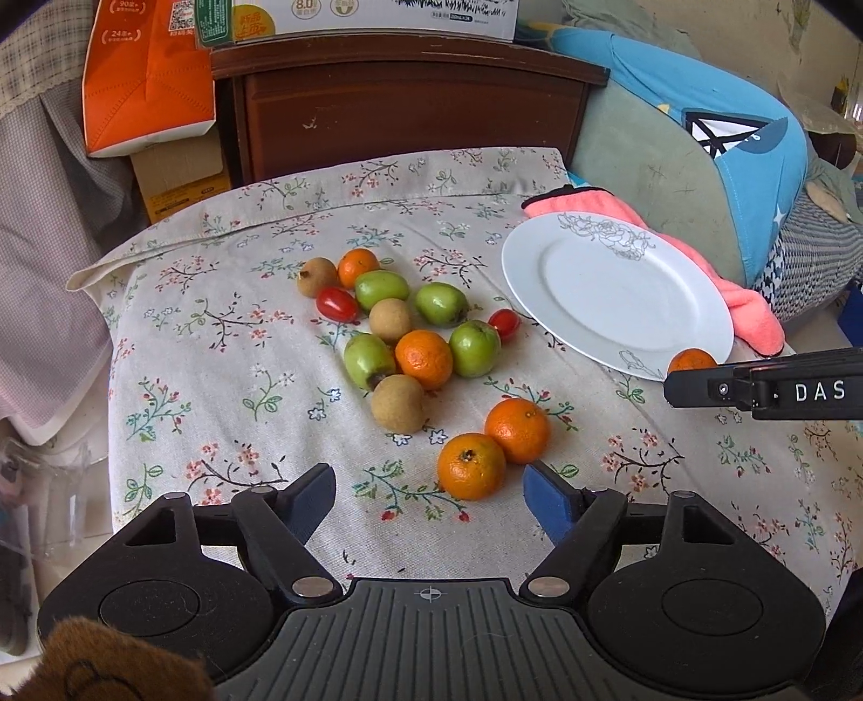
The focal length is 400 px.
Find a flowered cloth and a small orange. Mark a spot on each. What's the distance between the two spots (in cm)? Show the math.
Flowered cloth: pixel (232, 390), depth ≈ 21.5 cm
Small orange: pixel (424, 356), depth ≈ 20.9 cm
Offset in the image plane ≈ 11.4 cm
Depth offset = 21.5 - 20.9 = 0.6 cm
Distance = sqrt(offset in the image plane^2 + depth offset^2) = sqrt(11.4^2 + 0.6^2) = 11.4 cm
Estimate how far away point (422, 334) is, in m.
0.217
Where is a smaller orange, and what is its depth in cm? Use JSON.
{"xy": [693, 358], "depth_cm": 18.1}
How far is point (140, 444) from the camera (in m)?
0.185
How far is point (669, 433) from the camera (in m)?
0.218
